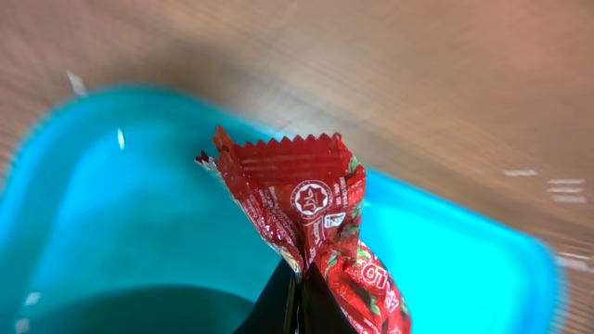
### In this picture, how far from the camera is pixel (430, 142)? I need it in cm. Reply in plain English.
The z-distance from the camera to pixel (430, 142) is 17.3 cm.

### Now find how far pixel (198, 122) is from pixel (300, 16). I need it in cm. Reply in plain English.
The distance from pixel (300, 16) to pixel (198, 122) is 7.2 cm.

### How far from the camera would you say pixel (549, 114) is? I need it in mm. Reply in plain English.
Looking through the camera, pixel (549, 114) is about 194 mm away.

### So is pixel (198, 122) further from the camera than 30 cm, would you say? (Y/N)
N

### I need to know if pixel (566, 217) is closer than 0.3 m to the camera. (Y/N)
Y

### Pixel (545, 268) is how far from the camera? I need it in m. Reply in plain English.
Pixel (545, 268) is at a depth of 0.187 m.

